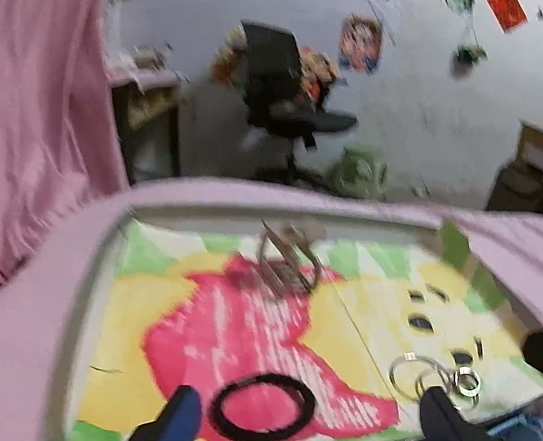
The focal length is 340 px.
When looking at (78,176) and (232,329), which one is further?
(78,176)

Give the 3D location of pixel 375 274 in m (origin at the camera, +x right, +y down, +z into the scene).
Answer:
(0.099, 0.050, 0.313)

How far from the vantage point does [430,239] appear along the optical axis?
0.38 m

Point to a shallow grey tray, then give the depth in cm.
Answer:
(64,353), 14.8 cm

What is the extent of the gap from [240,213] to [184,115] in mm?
1797

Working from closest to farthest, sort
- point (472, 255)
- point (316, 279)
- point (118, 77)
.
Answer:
point (316, 279) < point (472, 255) < point (118, 77)

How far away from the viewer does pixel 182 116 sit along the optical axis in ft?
6.39

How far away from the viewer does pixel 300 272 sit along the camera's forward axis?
0.29 meters

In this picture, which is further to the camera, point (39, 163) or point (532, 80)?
point (532, 80)

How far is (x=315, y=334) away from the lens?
9.05 inches

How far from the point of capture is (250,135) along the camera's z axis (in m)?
2.05

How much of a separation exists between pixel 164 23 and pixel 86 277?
1988mm

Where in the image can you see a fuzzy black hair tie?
(264, 407)

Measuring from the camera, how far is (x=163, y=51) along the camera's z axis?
5.372 feet

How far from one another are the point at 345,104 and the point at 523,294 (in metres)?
1.91

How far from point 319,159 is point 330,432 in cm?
209.1

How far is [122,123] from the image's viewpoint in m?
0.83

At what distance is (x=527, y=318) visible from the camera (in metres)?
0.24

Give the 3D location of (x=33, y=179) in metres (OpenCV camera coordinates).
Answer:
(-0.527, -0.125, 0.628)
